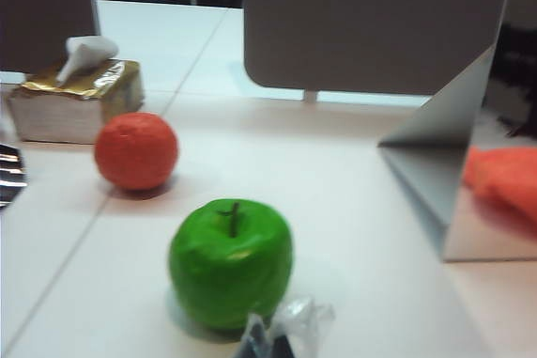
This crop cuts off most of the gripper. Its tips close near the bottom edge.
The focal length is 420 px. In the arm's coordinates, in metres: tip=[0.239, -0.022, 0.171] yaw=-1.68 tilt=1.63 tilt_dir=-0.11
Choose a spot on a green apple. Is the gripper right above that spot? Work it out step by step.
Green apple: at (232, 262)
Going straight down, the gripper lands: below the picture
Offset right in the picture ~ -0.031 m
Offset up in the picture ~ 0.127 m
Picture right, in the arm's axes = (cos(yaw), sin(yaw)) = (cos(-1.68), sin(-1.68)) = (-0.109, -0.994)
Picture up, in the arm's axes = (-sin(yaw), cos(yaw)) = (0.994, -0.109)
Move = offset right * picture right + offset up * picture up = -0.031 * (-0.109, -0.994) + 0.127 * (0.994, -0.109) = (0.130, 0.017) m
New position = tip + move = (0.239, -0.022) + (0.130, 0.017) = (0.369, -0.005) m
Length of the move = sqrt(0.130**2 + 0.017**2) = 0.131 m
Lined up (within 0.02 m)? 0.131 >= 0.02, so no
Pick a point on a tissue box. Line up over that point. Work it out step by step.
Tissue box: at (76, 101)
Going straight down, the gripper lands: below the picture
Offset right in the picture ~ -0.239 m
Offset up in the picture ~ 0.373 m
Picture right, in the arm's axes = (cos(yaw), sin(yaw)) = (cos(-1.68), sin(-1.68)) = (-0.109, -0.994)
Picture up, in the arm's axes = (-sin(yaw), cos(yaw)) = (0.994, -0.109)
Move = offset right * picture right + offset up * picture up = -0.239 * (-0.109, -0.994) + 0.373 * (0.994, -0.109) = (0.397, 0.197) m
New position = tip + move = (0.239, -0.022) + (0.397, 0.197) = (0.636, 0.175) m
Length of the move = sqrt(0.397**2 + 0.197**2) = 0.443 m
Lined up before the move (within 0.02 m)? 0.443 >= 0.02, so no
